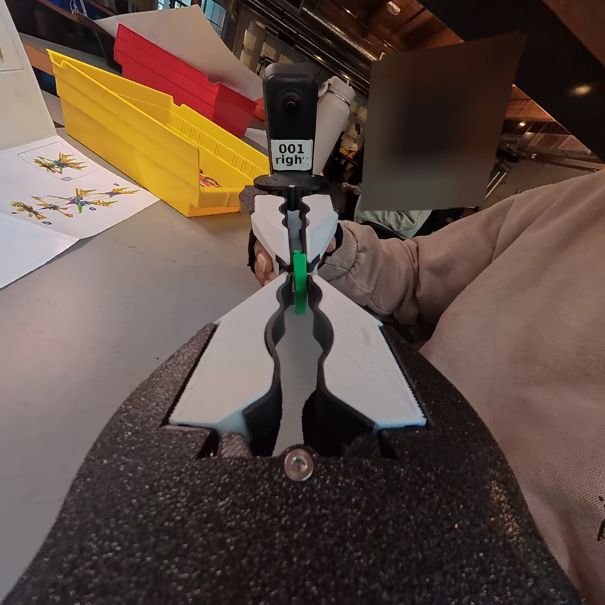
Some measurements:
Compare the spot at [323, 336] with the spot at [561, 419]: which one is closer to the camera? It looks like the spot at [323, 336] is nearer.
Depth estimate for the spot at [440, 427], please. About 0.063 metres from the camera.
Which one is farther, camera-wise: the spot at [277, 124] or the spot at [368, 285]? Farther: the spot at [368, 285]
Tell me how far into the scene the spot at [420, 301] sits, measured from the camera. That's 0.407 metres.
